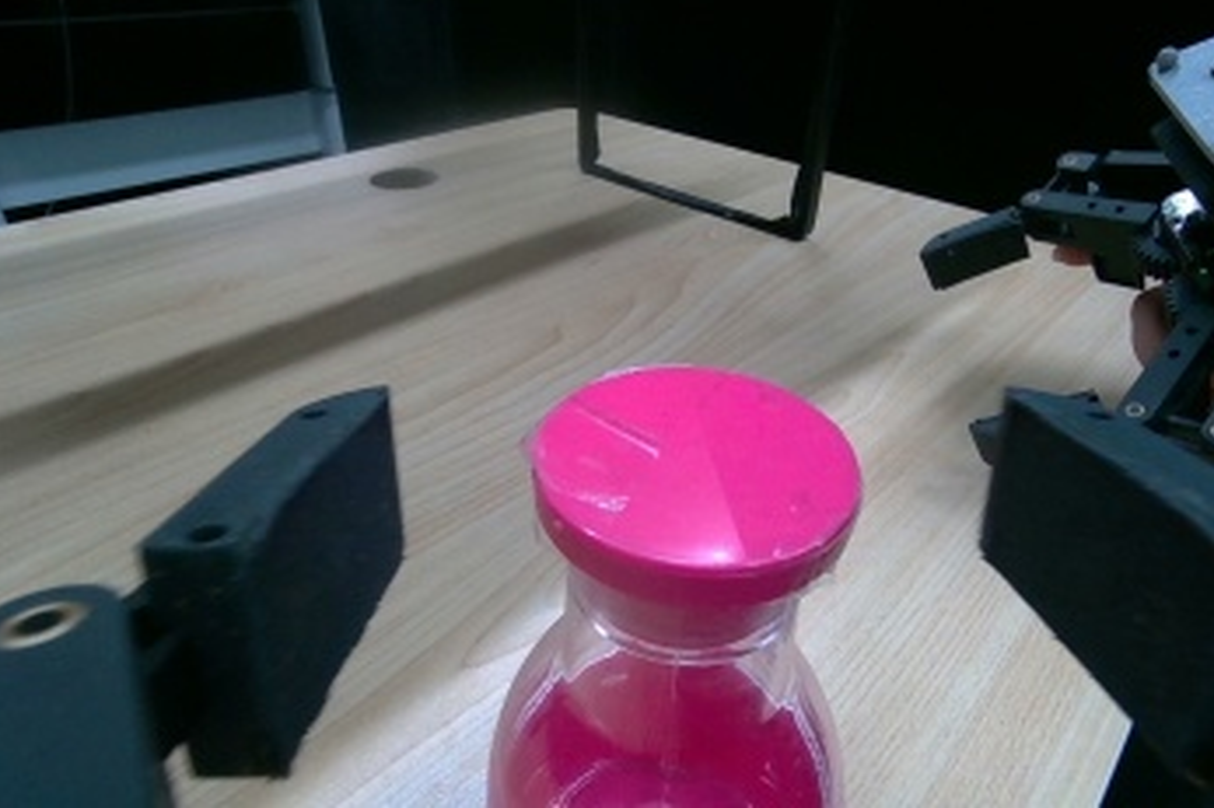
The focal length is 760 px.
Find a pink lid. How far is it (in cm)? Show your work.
Location: (694, 466)
Endpoints: (534, 469), (858, 501)
Size in the image = √((858 - 534)² + (501 - 469)²) = 326 px
Physical size ≈ 3.9 cm
Depth = focal length · physical size / size in the image = 760 · 3.9 / 326 = 9.1 cm
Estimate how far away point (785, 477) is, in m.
0.094
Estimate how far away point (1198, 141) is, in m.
0.218
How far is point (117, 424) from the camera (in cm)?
29.8
